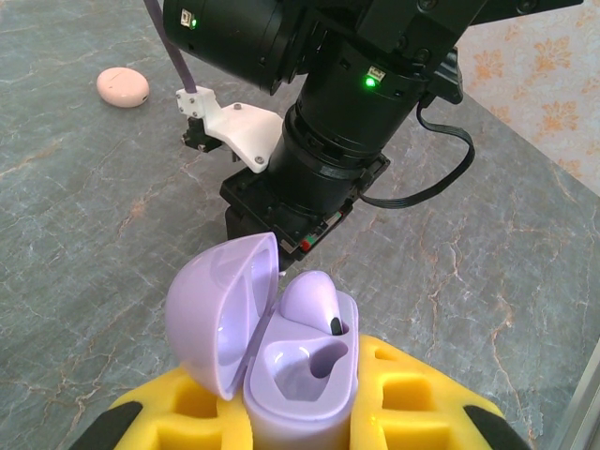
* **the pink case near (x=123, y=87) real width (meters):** 0.05
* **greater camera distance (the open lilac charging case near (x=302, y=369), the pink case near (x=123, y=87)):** pink case
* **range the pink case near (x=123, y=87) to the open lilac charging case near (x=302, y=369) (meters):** 0.38
